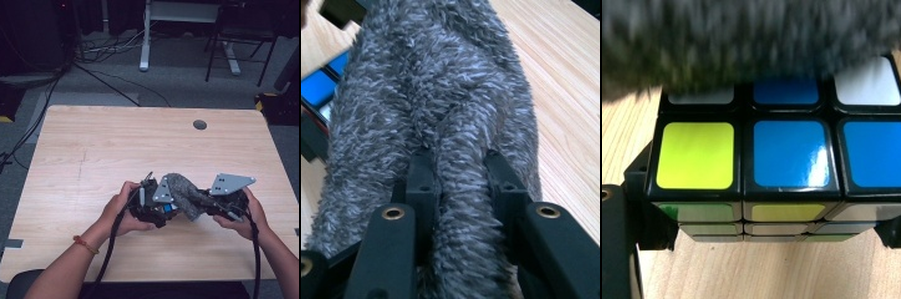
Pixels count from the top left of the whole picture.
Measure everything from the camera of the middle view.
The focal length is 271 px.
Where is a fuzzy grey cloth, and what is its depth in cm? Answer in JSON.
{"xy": [443, 106], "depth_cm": 9.5}
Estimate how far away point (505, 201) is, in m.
0.076
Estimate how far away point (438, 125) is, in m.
0.094
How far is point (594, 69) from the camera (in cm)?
35.5
